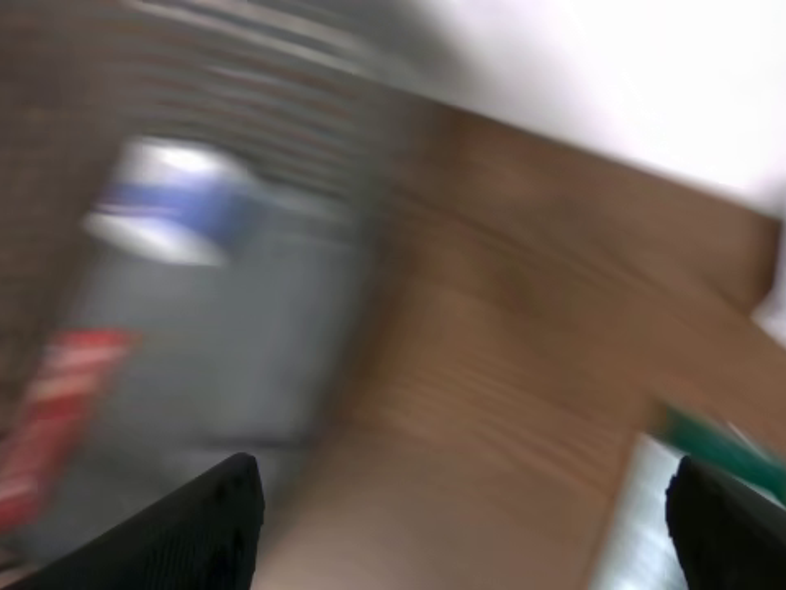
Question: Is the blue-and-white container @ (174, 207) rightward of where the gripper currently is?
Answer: no

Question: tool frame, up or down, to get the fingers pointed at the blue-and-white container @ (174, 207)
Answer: down

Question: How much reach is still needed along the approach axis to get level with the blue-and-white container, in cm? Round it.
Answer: 35 cm

